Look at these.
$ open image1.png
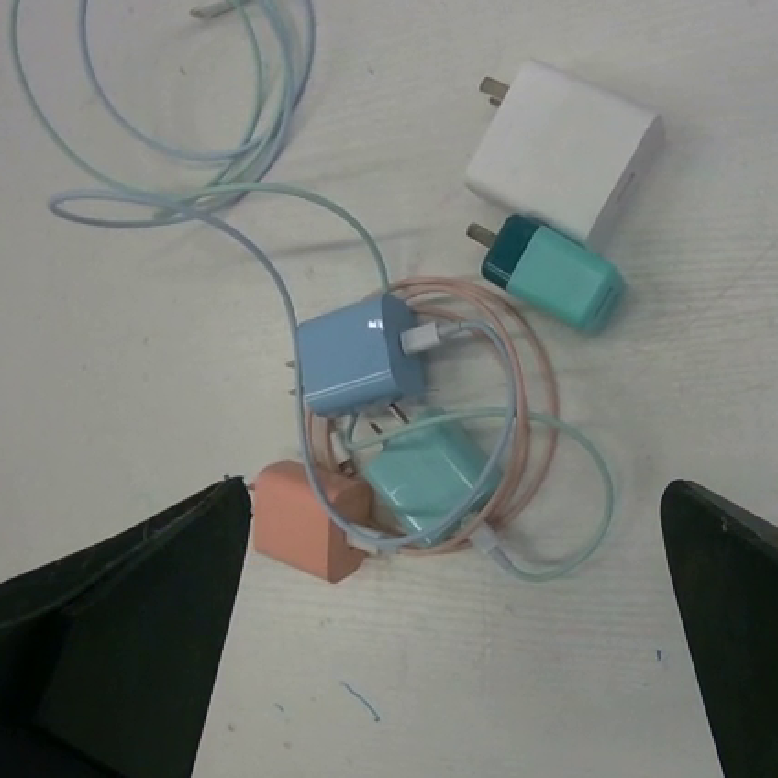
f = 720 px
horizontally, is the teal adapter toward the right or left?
right
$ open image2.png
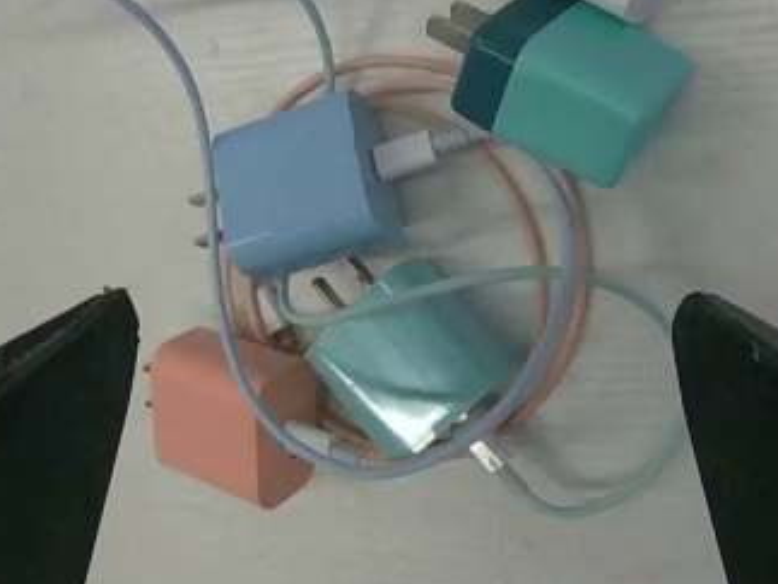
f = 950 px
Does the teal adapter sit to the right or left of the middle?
right
